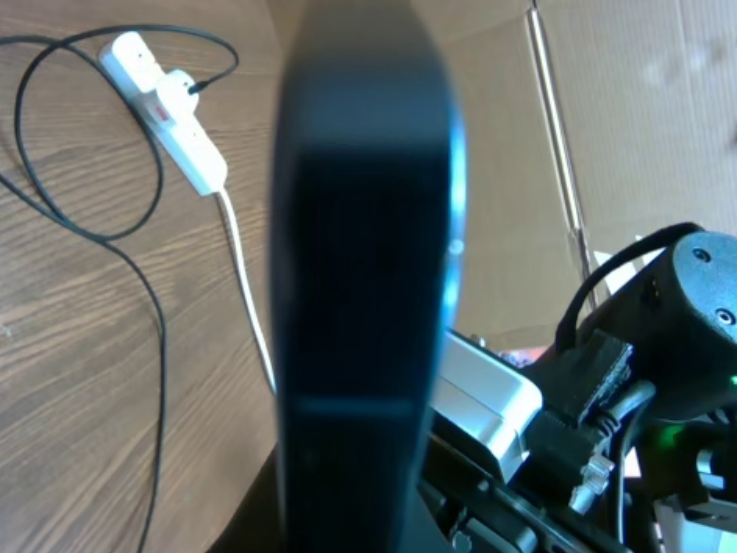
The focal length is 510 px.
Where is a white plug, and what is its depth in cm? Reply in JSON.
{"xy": [156, 91], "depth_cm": 55.4}
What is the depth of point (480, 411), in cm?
14.1
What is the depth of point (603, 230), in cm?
91.1
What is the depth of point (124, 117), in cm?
56.9
